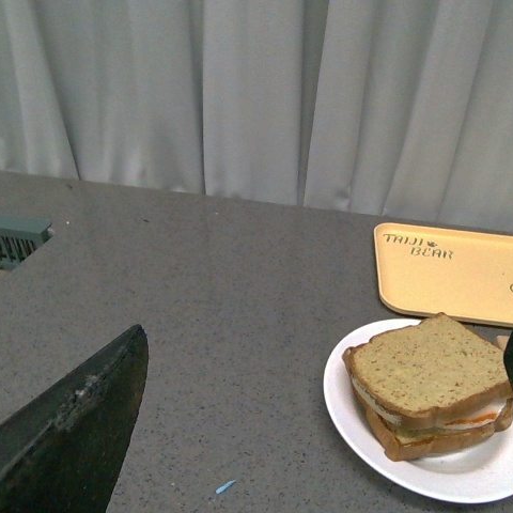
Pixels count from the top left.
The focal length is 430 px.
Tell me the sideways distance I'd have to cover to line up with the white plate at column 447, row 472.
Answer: Right 0.124 m.
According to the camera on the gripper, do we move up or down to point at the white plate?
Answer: Down.
